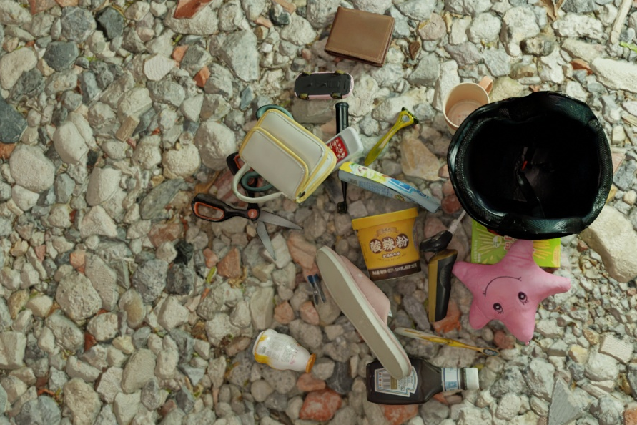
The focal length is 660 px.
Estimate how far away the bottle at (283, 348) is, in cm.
117.8
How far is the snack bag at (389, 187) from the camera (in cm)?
117.7
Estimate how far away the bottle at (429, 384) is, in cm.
114.8
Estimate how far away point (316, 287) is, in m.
1.197
